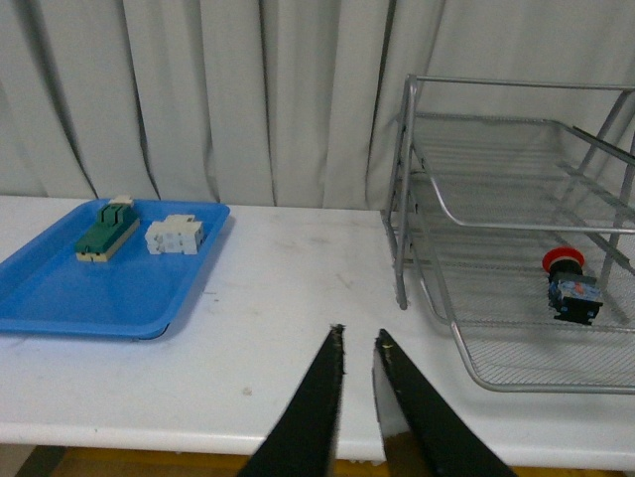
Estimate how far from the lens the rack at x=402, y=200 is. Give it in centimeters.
51.9 cm.
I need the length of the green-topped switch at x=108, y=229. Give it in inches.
That's around 4.7 in.
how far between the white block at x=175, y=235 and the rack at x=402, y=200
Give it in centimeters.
Around 33.5 cm.
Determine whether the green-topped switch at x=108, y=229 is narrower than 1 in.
no
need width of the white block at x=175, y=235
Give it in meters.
Just about 0.085 m.
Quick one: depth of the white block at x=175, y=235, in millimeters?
Estimated at 592 mm.
